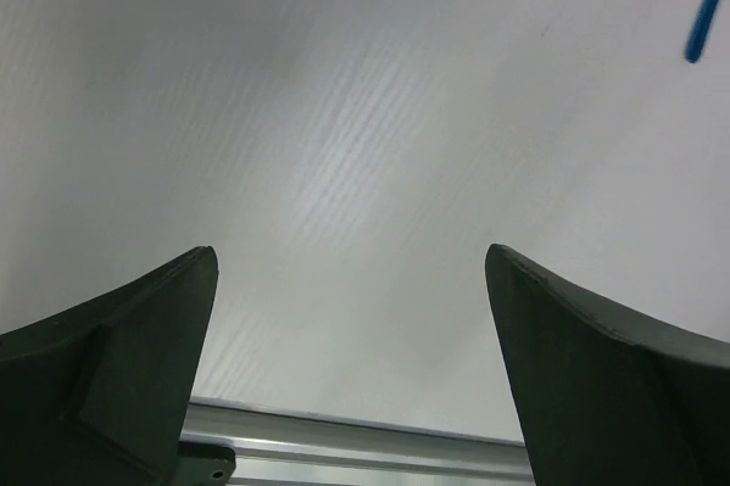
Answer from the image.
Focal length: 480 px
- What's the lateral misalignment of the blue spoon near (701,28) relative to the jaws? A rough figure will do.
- 0.19 metres to the right
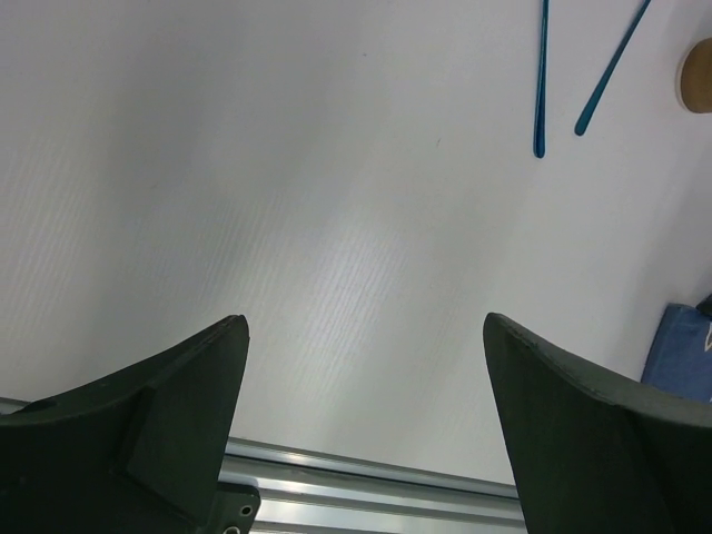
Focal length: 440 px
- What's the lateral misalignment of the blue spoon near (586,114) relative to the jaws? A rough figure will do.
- 0.20 metres to the right
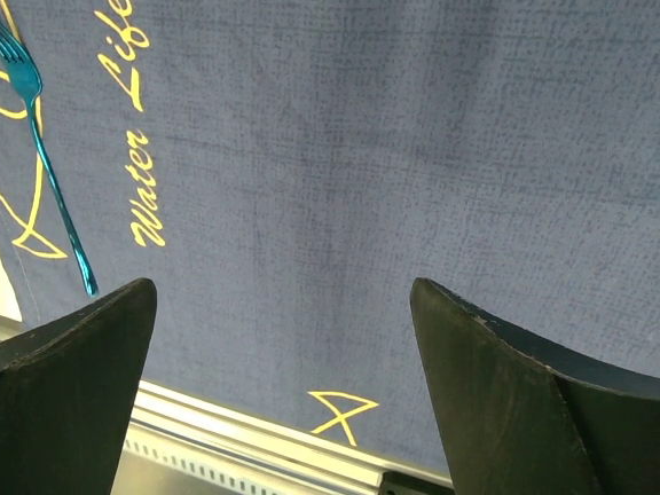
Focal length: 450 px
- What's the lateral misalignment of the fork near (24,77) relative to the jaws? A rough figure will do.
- 0.16 metres to the left
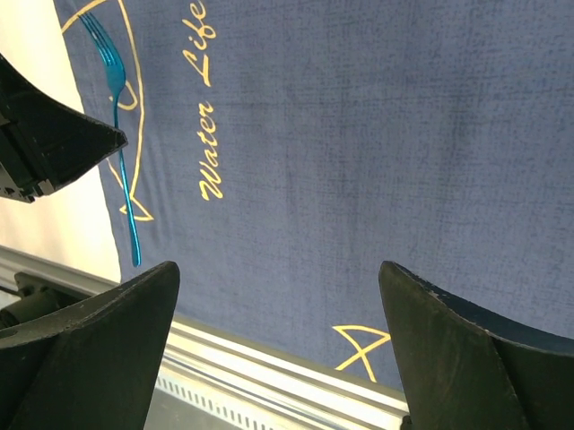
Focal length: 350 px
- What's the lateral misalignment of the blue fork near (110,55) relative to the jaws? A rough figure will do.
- 0.16 metres to the left
